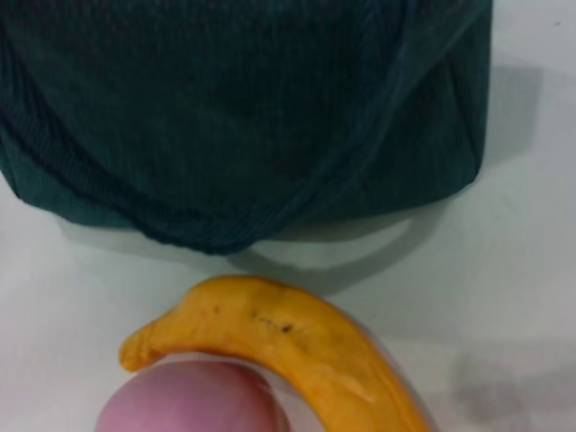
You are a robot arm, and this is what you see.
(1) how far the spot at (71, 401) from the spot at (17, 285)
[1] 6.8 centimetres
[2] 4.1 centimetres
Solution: 1
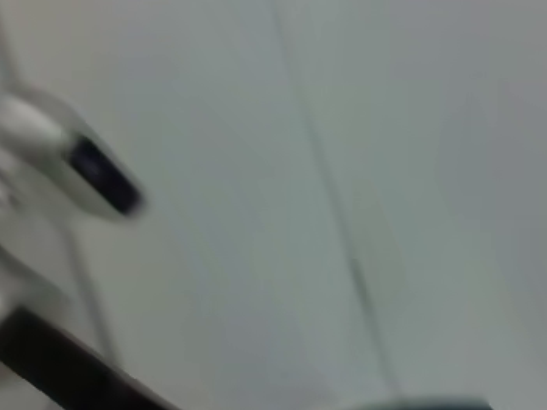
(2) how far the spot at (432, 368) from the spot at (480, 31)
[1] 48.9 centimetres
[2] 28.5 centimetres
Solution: 2
